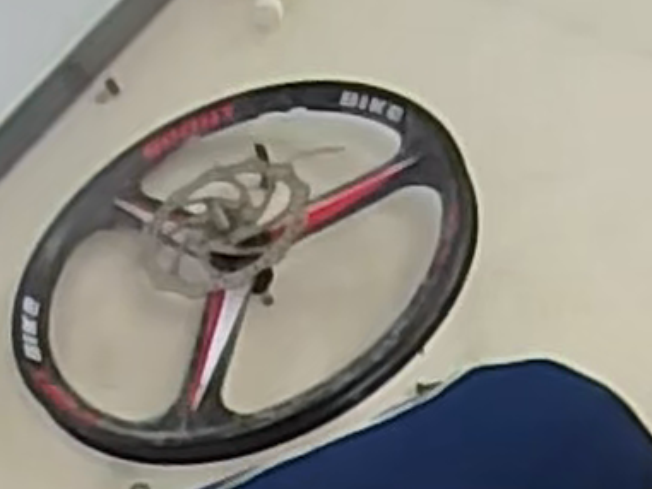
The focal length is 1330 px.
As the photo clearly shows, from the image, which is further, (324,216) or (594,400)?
(324,216)

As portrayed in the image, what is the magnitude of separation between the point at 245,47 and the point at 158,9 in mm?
113

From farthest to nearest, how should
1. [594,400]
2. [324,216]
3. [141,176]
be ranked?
[141,176] → [324,216] → [594,400]

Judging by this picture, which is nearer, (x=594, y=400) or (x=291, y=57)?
(x=594, y=400)

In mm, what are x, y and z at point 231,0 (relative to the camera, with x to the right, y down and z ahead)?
(-100, -261, 1461)

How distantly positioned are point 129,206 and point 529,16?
0.471 m

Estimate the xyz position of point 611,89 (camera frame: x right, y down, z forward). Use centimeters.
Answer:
(29.1, -15.8, 135.3)

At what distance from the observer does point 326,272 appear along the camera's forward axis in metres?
1.226

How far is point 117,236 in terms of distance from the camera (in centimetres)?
124.2

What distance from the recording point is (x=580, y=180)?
4.260 ft

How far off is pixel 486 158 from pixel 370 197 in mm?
205

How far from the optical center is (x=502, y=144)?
132.8 centimetres

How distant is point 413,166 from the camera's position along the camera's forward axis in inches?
45.13

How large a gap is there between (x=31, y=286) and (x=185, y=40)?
0.365 m

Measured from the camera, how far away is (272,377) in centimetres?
123.6

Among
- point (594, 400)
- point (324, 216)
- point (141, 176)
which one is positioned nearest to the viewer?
point (594, 400)

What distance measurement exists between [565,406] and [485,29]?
2.828ft

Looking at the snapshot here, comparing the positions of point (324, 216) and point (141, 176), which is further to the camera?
point (141, 176)

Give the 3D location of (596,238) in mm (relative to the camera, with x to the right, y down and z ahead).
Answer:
(256, -6, 1252)

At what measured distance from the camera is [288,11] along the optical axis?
141.1 centimetres

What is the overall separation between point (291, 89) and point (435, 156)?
0.676ft

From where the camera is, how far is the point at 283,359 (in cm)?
123.7

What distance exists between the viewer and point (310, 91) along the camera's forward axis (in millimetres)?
1274
